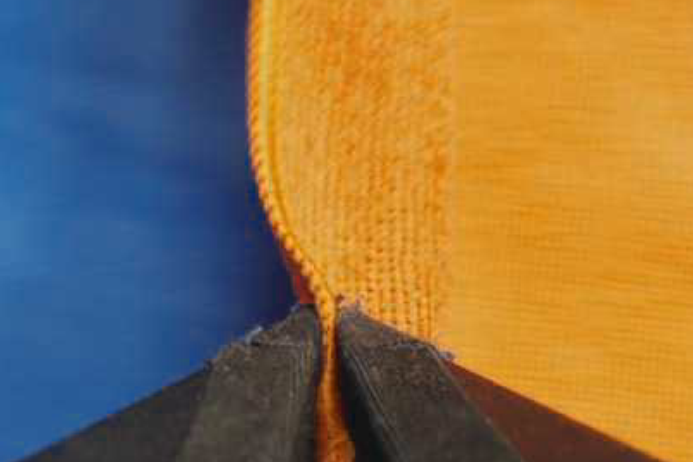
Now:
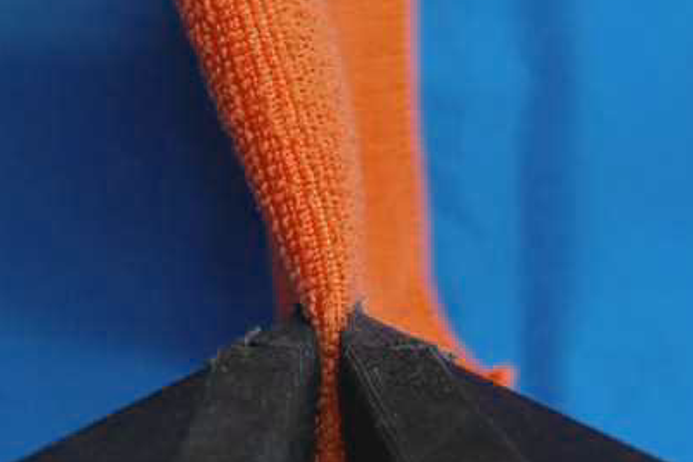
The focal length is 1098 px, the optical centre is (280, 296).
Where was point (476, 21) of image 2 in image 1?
out of view
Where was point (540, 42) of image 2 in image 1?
out of view
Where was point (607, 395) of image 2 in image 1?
out of view
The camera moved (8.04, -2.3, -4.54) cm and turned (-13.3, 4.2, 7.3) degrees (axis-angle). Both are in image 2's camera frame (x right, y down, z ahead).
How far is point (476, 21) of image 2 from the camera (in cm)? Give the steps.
Match in image 1: out of view, so can't triangulate
Depth ≈ 29.9 cm
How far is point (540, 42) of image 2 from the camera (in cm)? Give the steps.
Match in image 1: out of view, so can't triangulate
Depth ≈ 30.0 cm
